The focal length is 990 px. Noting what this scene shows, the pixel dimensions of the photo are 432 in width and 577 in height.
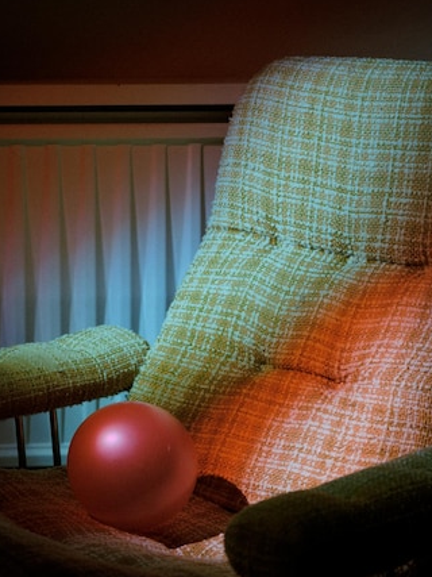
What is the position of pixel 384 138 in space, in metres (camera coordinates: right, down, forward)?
(0.26, -0.23, 1.52)

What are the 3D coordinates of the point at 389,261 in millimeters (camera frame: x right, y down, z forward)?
(266, -41, 1514)

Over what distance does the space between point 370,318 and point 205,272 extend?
0.31 meters

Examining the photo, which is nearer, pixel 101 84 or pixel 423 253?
pixel 423 253

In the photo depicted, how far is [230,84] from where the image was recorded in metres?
1.96

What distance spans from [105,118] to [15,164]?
22cm

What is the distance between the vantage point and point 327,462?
1408 millimetres

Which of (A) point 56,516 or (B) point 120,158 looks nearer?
(A) point 56,516

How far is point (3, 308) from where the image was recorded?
2119 mm

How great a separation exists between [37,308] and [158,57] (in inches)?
23.5

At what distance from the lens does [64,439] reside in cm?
219

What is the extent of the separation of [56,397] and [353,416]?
1.46 feet

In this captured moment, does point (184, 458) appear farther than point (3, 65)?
No

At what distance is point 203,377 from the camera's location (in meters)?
1.59

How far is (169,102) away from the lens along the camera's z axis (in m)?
1.97

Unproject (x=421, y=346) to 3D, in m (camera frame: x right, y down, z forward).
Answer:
(0.29, 0.08, 1.38)

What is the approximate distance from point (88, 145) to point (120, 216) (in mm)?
163

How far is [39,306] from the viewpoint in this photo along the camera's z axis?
83.6 inches

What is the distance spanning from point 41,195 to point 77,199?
79 mm

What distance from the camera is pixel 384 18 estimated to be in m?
2.04

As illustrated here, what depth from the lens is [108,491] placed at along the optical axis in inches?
52.3
